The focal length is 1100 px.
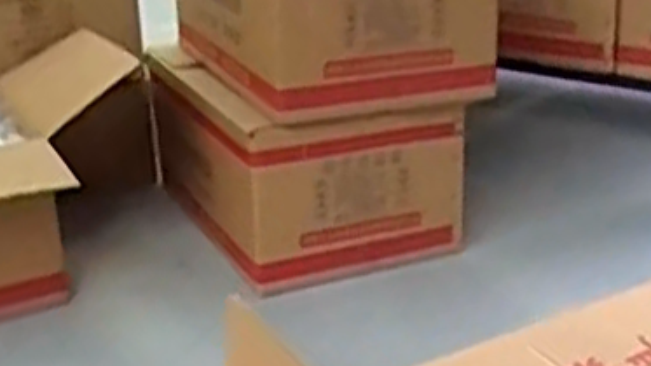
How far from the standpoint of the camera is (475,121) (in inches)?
85.27

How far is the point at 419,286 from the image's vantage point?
5.564ft

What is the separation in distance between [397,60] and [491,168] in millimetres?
553

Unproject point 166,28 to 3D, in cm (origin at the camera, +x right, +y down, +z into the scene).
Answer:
(-28.5, -27.8, 200.0)

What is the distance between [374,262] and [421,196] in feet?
0.442

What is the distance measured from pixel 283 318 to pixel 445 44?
1.591 feet

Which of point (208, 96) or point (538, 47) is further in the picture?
point (538, 47)

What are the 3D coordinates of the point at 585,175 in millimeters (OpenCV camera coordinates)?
(510, -15, 2140)

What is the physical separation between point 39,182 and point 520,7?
1.102 m

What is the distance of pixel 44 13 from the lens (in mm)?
1749

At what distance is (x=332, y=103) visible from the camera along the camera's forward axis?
1.622 meters

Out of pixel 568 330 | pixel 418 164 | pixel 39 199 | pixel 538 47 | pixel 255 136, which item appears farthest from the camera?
pixel 538 47

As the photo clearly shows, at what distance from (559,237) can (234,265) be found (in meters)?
0.826

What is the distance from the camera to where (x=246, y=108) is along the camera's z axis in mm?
1731

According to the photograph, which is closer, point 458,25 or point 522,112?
point 458,25

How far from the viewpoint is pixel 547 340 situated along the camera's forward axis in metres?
1.074

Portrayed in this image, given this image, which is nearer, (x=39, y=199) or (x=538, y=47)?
(x=39, y=199)

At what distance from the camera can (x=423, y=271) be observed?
5.567ft

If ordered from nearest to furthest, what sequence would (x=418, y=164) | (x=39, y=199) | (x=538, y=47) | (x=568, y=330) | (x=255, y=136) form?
(x=568, y=330) < (x=39, y=199) < (x=255, y=136) < (x=418, y=164) < (x=538, y=47)

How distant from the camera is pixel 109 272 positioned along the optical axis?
151.1 cm

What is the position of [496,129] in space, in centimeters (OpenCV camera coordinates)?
(33.5, -10.4, 214.4)

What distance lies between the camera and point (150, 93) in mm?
1890

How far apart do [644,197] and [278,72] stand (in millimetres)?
851
